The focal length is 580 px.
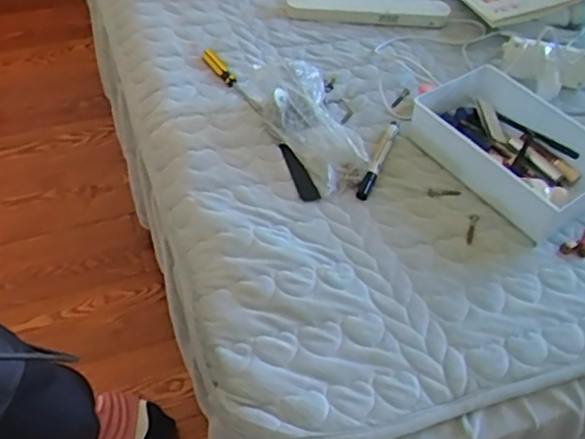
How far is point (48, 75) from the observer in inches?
54.31

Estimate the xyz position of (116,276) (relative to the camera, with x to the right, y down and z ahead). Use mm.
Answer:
(-333, 107, 1097)

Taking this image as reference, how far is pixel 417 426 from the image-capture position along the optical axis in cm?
50.9

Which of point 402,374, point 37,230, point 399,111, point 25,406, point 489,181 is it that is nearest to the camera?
point 25,406

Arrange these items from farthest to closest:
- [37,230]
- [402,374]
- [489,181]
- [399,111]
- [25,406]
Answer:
[37,230], [399,111], [489,181], [402,374], [25,406]

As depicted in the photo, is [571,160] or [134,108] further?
[134,108]

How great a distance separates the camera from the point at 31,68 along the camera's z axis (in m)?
1.40

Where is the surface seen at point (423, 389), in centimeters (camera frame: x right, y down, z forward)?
(11.9, 15.4, 52.3)

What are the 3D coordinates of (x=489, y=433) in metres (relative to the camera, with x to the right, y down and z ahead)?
(0.179, 0.195, 0.521)

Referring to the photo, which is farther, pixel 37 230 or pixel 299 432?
pixel 37 230

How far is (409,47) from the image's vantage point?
89.0cm

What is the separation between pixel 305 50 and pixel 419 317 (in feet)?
1.52

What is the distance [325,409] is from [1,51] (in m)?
1.33

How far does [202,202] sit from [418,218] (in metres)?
0.25

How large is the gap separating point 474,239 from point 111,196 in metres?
0.79

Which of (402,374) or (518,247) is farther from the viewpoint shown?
(518,247)

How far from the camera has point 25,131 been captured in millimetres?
1288

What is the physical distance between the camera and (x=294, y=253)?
60.4cm

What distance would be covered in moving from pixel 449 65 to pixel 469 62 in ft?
0.10

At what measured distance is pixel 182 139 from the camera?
0.71m

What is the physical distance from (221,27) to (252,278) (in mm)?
449

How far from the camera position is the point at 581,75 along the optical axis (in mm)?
829

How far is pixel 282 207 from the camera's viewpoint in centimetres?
65.3
